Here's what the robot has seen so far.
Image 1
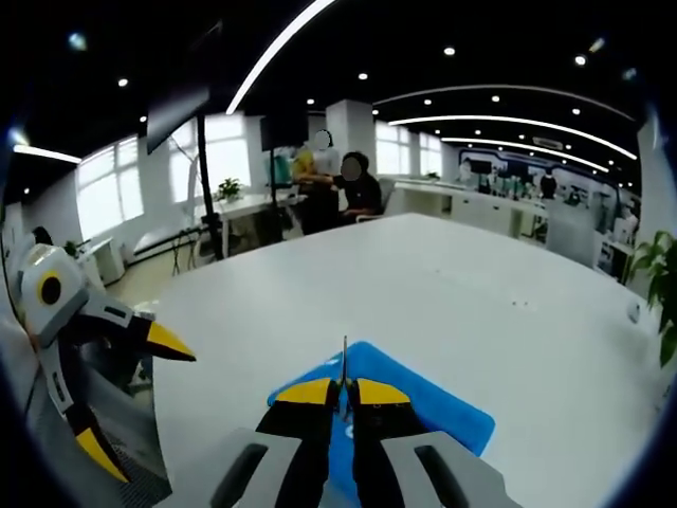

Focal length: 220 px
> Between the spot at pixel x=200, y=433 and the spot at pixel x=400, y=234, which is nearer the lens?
the spot at pixel x=200, y=433
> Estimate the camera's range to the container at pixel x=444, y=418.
161 millimetres
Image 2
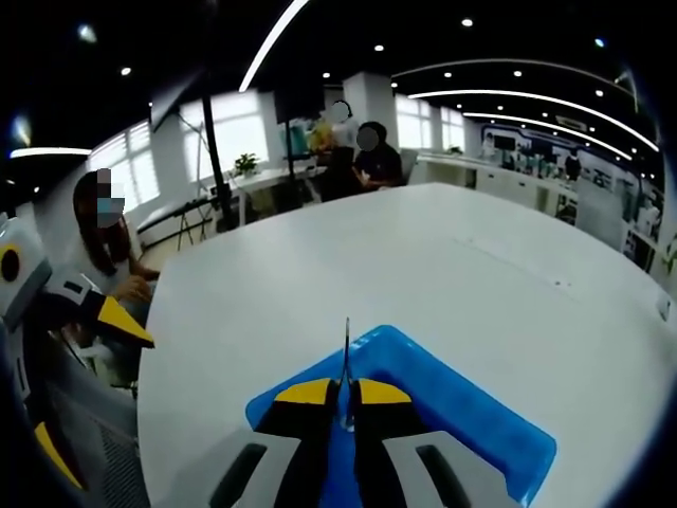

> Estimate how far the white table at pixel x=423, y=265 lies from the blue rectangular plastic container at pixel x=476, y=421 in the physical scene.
261 millimetres
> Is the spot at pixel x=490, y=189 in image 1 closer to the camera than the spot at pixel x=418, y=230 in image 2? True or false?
false
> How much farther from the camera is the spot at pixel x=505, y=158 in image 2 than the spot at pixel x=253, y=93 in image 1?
827 millimetres
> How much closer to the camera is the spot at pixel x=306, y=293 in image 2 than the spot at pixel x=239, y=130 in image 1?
2943 millimetres
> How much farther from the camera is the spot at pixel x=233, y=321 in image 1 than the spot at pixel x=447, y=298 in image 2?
94 millimetres
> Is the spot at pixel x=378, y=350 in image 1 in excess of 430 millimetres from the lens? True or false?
false
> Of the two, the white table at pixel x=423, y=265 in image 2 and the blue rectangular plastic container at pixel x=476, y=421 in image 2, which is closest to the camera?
the blue rectangular plastic container
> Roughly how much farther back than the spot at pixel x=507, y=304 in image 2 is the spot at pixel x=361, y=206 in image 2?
408 millimetres
